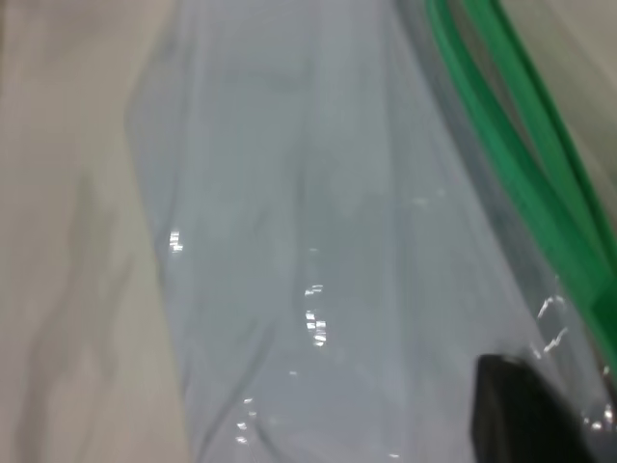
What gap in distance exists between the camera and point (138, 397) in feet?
1.148

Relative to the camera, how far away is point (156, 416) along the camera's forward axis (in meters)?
0.330

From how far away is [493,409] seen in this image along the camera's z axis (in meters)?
0.107

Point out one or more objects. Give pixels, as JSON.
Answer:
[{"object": "green strip", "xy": [510, 145]}]

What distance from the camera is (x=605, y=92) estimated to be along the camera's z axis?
0.167 m

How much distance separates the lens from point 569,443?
0.091m

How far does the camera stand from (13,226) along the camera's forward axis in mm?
543

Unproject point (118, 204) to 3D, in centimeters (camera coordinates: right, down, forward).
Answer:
(-12.3, -2.2, 39.3)

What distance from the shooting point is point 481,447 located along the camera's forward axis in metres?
0.120

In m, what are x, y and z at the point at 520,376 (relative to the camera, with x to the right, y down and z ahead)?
(0.041, 0.027, 0.113)

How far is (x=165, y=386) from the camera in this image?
0.325 meters
